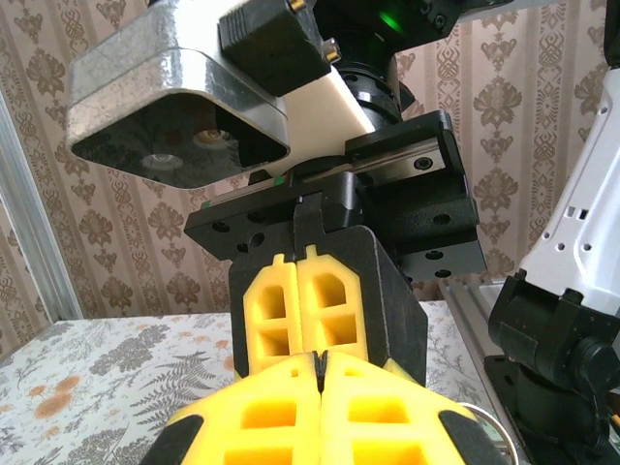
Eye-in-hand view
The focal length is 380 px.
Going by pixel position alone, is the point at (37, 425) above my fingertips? No.
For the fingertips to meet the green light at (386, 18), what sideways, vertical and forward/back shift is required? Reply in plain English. The hand-frame displacement from the fingertips to the green light at (386, 18) is 3.2cm to the right, 8.6cm up and 13.5cm forward.
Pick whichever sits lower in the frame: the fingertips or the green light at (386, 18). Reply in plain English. The fingertips are lower in the frame.
